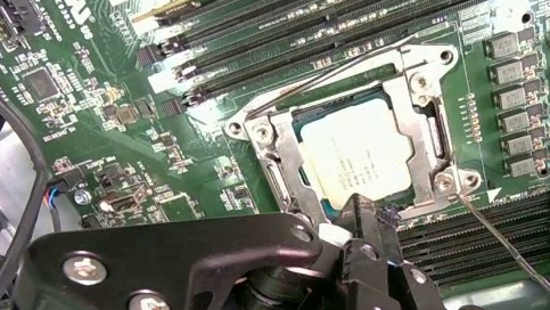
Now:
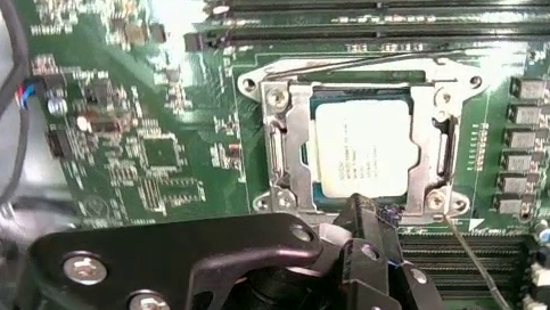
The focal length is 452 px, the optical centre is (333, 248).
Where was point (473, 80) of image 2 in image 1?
[443, 56]
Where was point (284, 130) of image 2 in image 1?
[278, 159]
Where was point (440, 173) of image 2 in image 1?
[439, 156]
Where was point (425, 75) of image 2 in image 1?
[394, 67]
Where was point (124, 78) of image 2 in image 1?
[128, 156]
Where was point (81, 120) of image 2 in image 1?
[103, 204]
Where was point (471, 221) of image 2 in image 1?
[489, 193]
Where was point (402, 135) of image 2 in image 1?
[389, 130]
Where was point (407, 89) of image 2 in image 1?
[380, 86]
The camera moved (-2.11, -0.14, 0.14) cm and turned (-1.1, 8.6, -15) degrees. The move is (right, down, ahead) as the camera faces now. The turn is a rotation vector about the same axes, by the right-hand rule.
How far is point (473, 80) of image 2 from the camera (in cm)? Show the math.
In image 1: (443, 56)
Lens distortion: small
Corrected for the turn = (443, 56) rotated by (1.1, -8.6, 15) degrees = (420, 78)
Disparity in x = 420 - 473 = -53 px
Pixels from centre = 420 - 333 = 87 px
Depth = (focal length · move right - pixels from centre · move ahead) / disparity = (452 · (-2.11) - 87 · 0.14) / (-53) = (-953.72 - 12.18) / (-53) = -965.9 / (-53) = 18.2 cm
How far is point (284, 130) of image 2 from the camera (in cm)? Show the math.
In image 1: (278, 159)
Lens distortion: small
Corrected for the turn = (278, 159) rotated by (1.1, -8.6, 15) degrees = (235, 127)
Disparity in x = 235 - 284 = -49 px
Pixels from centre = 235 - 333 = -98 px
Depth = (focal length · move right - pixels from centre · move ahead) / disparity = (452 · (-2.11) - (-98) · 0.14) / (-49) = (-953.72 - (-13.72)) / (-49) = -940 / (-49) = 19.2 cm
